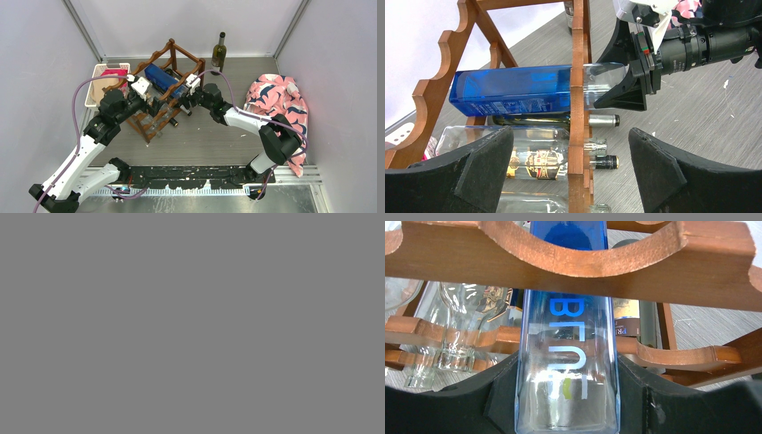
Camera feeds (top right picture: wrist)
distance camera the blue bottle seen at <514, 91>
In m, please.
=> Approximately 0.291 m
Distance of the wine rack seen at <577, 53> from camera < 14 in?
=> Yes
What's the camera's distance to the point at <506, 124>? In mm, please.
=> Approximately 413 mm
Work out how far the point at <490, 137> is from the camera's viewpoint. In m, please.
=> Approximately 0.116 m
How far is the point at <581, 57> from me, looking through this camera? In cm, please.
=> Approximately 26.3 cm
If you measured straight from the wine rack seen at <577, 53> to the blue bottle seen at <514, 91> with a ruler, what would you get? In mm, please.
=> Approximately 111 mm
